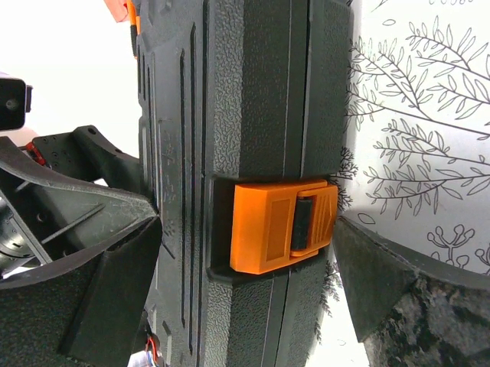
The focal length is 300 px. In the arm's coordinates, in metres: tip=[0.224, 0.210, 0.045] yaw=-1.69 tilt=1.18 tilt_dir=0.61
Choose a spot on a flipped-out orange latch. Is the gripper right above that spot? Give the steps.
Flipped-out orange latch: pixel (264, 208)
Where the gripper would land: (246, 224)
Offset right in the image ≈ 0.033 m
Offset up in the image ≈ 0.014 m
Image right, in the arm's axes = (cos(yaw), sin(yaw)) = (cos(-1.69), sin(-1.69)) = (-0.119, -0.993)
Image up, in the arm's axes = (-sin(yaw), cos(yaw)) = (0.993, -0.119)
Move = offset right × image right + offset up × image up = 0.033 × (-0.119, -0.993) + 0.014 × (0.993, -0.119) = (0.010, -0.034) m
Goal = tip + move = (0.224, 0.210) + (0.010, -0.034) = (0.234, 0.176) m
Distance to move = √(0.010² + (-0.034)²) = 0.035 m
Lined up (within 0.02 m)? 0.035 ≥ 0.02, so no
